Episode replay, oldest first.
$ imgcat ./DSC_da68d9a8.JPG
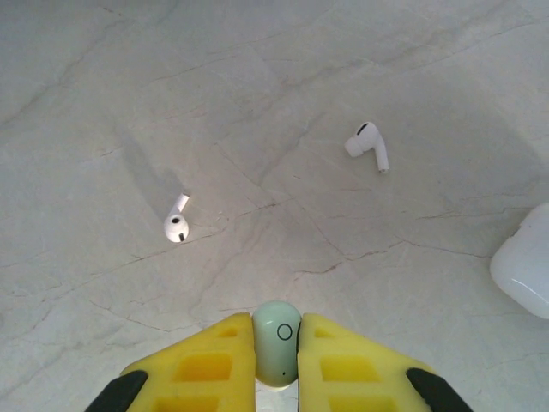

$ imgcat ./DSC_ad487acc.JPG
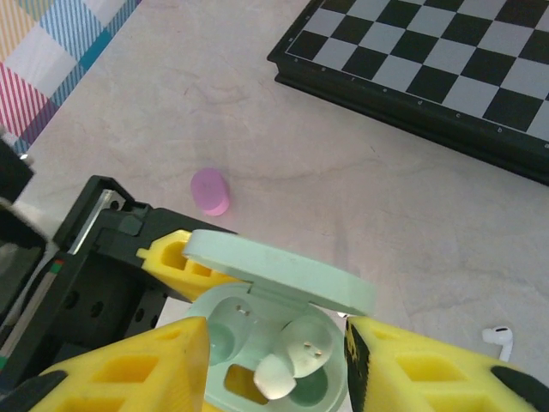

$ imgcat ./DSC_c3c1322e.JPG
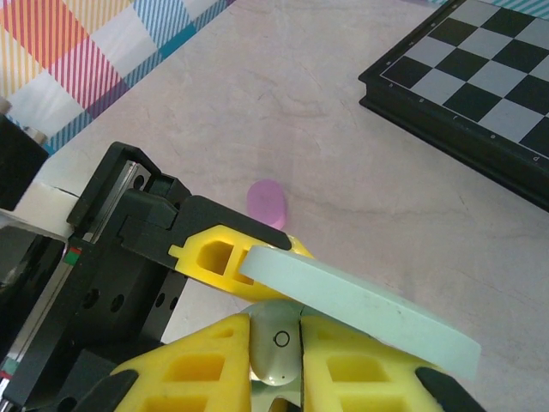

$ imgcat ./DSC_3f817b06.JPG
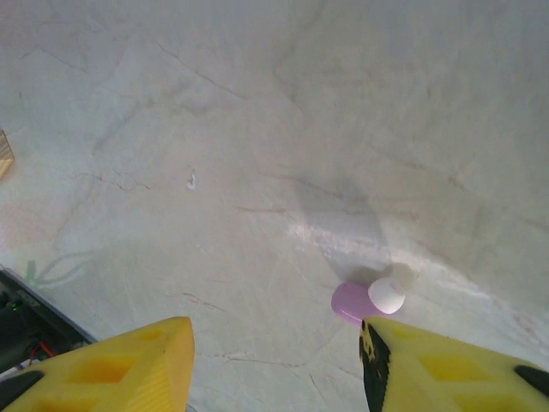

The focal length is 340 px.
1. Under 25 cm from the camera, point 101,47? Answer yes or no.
yes
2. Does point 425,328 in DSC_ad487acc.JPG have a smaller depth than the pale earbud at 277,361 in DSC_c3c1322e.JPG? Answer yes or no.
no
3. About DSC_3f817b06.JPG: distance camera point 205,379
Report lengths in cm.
21.3 cm
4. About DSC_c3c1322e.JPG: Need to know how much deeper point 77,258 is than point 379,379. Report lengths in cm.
4.0 cm
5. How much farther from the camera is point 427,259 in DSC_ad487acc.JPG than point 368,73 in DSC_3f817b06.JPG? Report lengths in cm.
22.1 cm
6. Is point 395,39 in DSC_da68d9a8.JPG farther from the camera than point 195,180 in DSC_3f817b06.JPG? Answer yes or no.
yes
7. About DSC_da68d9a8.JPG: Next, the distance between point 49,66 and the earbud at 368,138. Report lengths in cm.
24.6 cm
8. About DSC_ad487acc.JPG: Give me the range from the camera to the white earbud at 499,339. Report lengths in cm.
28.4 cm
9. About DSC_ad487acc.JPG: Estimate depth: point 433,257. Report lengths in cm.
33.1 cm
